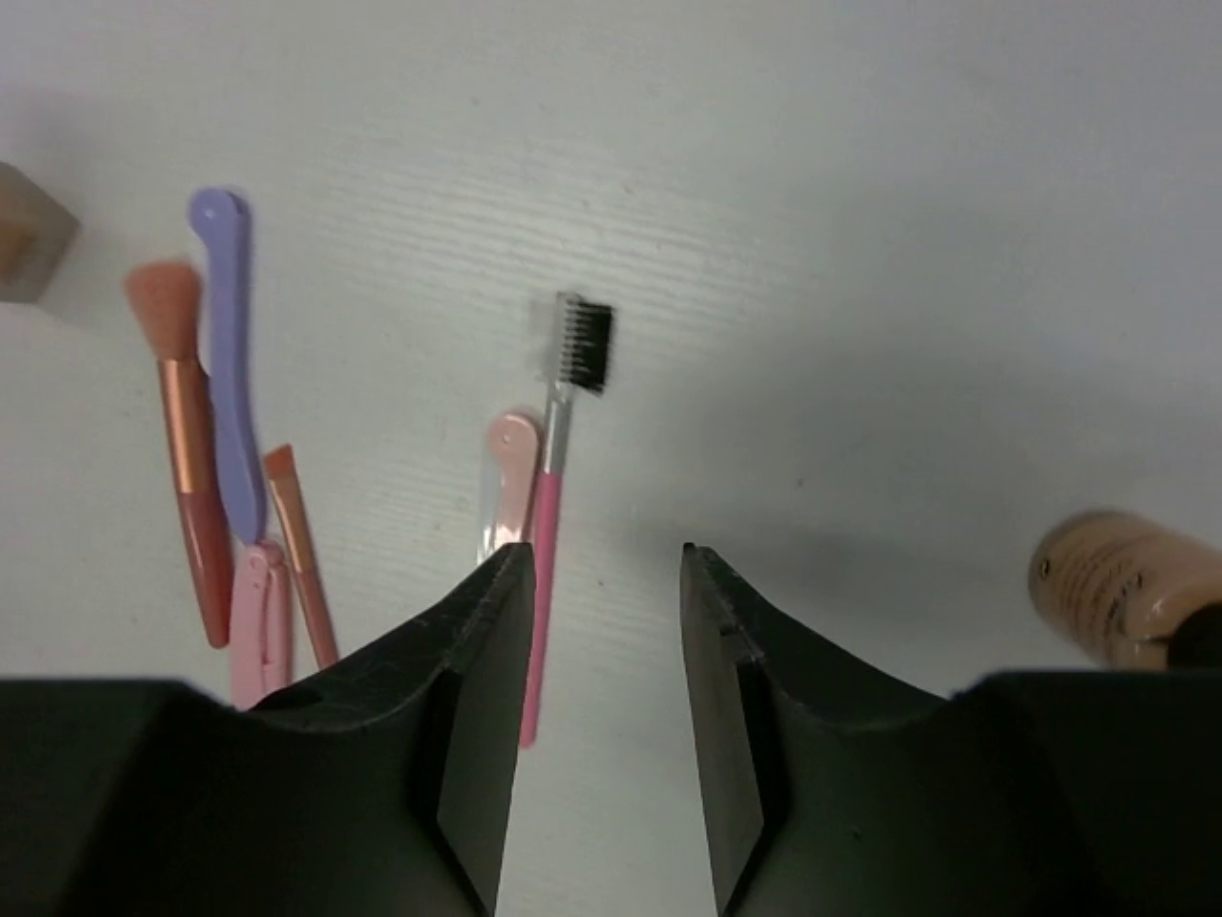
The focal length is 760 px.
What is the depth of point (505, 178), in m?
0.204
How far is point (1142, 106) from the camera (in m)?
0.179
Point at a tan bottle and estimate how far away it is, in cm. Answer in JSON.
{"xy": [1121, 583], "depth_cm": 16.1}
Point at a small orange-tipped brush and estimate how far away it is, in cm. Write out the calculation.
Position in the image: (163, 287)
Endpoints: (157, 261), (231, 581)
Apparent span = sqrt((231 - 157)**2 + (581 - 261)**2) = 328 px
Real span ~ 9.8 cm
Depth = focal length * real span / apparent span = 760 * 9.8 / 328 = 22.7 cm
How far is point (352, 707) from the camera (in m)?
0.070
